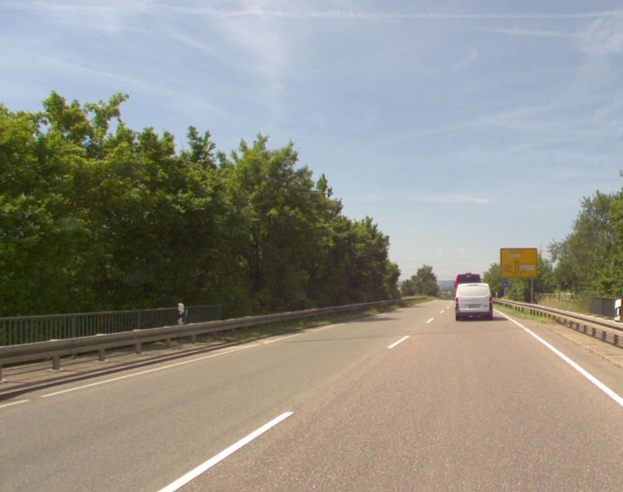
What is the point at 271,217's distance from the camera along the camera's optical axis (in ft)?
107

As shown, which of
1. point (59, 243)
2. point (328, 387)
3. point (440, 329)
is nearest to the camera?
point (328, 387)

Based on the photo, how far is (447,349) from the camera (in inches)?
546

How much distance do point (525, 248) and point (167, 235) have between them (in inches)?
1640

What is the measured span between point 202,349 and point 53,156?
652cm

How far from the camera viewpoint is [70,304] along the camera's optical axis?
19.5 meters

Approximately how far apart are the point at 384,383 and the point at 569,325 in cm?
1362

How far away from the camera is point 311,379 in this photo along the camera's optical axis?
9996 mm

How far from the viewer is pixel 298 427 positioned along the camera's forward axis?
6467mm

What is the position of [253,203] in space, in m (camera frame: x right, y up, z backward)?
(-2.54, 2.02, -29.90)

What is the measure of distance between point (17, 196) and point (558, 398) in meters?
15.4

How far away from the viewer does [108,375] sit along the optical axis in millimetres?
12393

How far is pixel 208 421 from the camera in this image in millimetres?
7130

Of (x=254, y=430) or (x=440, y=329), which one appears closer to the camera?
(x=254, y=430)

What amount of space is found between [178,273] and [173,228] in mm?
1735

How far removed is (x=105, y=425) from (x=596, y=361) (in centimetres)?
831

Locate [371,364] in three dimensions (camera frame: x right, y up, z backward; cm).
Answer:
(127, -244, -1157)

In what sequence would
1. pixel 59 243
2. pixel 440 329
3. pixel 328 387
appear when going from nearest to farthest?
pixel 328 387 → pixel 59 243 → pixel 440 329

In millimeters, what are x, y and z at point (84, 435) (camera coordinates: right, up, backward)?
(-2404, -2111, -7055)

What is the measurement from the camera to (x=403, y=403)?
7.37 m

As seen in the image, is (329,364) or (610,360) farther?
(329,364)

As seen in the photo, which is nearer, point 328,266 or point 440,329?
point 440,329

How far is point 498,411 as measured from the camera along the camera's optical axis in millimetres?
6451
